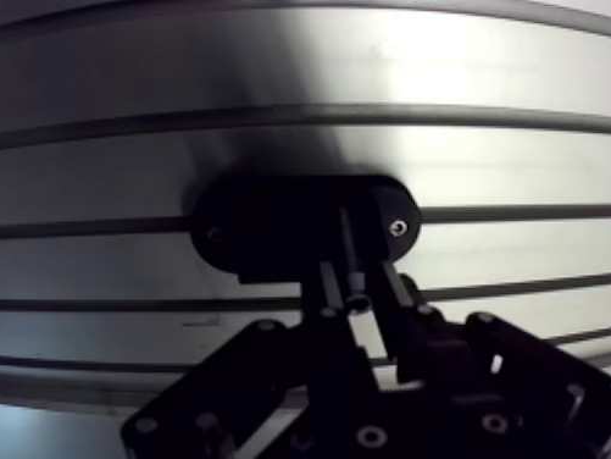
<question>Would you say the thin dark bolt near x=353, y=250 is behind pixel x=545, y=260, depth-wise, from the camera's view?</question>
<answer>nope</answer>
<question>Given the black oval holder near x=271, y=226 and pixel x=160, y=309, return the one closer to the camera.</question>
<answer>The black oval holder near x=271, y=226 is nearer the lens.</answer>
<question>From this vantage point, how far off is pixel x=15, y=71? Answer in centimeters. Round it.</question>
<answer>I'd estimate 17 cm.</answer>
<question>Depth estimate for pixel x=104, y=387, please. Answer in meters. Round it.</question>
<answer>Depth: 0.27 m.</answer>
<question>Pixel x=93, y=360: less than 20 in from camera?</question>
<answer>yep</answer>
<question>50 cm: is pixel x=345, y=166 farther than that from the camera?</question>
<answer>nope</answer>
